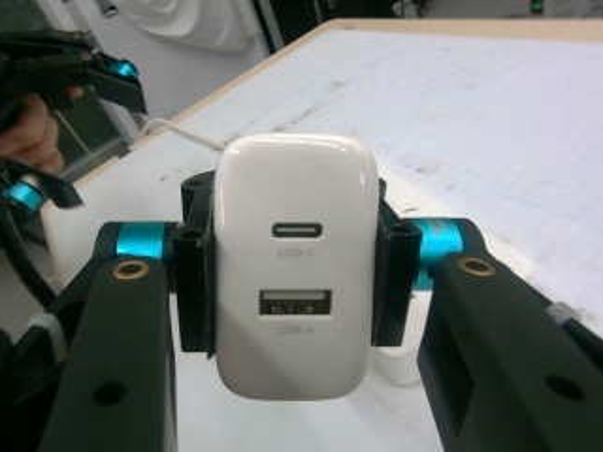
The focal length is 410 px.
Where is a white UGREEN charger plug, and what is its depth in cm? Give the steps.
Pixel: (294, 181)
Opposite edges: (295, 134), (295, 398)
Size in pixels = 398 − 134 = 264 px
Actual size ≈ 5.9 cm
Depth = focal length × actual size / size in pixels = 410 × 5.9 / 264 = 9.2 cm
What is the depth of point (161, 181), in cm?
48.1
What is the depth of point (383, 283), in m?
0.088
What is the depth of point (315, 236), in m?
0.087
